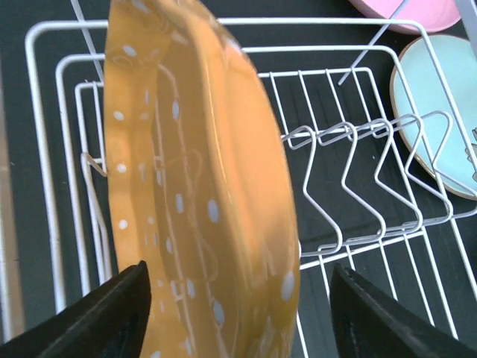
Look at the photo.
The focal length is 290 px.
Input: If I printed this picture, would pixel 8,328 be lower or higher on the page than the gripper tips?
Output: Pixel 8,328 is lower in the picture.
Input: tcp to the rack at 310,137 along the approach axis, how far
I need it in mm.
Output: 204 mm more.
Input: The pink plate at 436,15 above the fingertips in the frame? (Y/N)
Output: Y.
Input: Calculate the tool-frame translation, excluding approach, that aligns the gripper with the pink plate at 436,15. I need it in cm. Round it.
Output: It's 24 cm right and 10 cm up in the gripper's frame.
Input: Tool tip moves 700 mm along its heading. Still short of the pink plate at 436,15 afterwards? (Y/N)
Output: N
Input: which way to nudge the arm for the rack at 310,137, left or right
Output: Pretty sure it's right.
